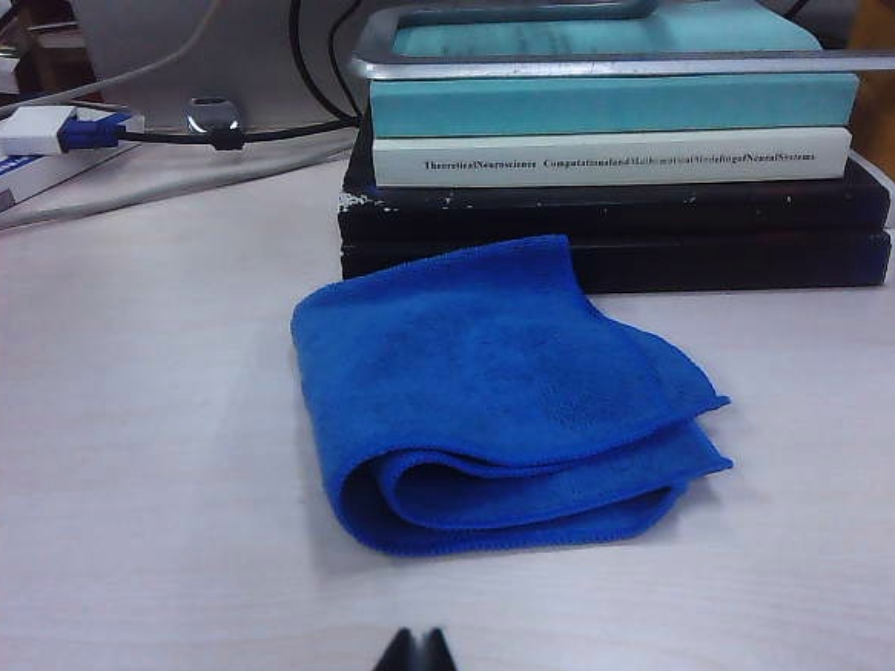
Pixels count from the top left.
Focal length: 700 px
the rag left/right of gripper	right
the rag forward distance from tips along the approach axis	182 mm
